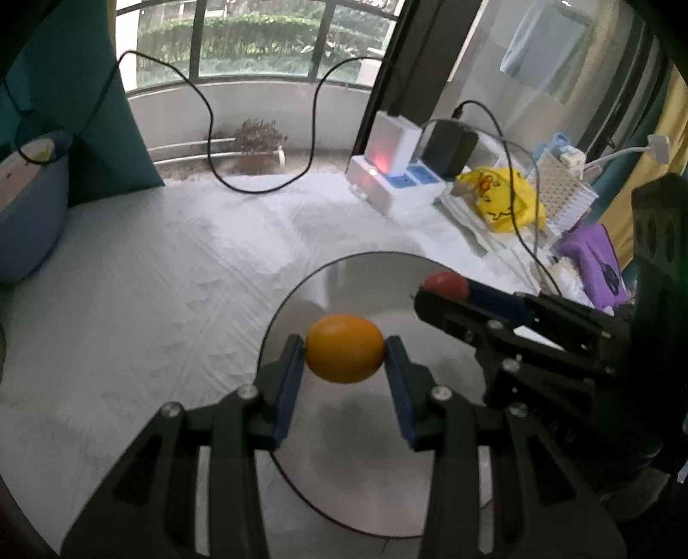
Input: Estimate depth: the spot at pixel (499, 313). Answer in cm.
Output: 13.2 centimeters from the camera.
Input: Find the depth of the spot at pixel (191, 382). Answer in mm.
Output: 121 millimeters from the camera.
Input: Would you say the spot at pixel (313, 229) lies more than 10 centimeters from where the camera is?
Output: yes
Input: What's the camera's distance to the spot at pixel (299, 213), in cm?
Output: I'd estimate 22.4 centimeters.
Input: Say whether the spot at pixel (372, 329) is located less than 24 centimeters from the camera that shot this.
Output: yes
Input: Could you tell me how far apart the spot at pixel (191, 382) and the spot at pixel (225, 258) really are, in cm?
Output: roughly 9.1 centimeters
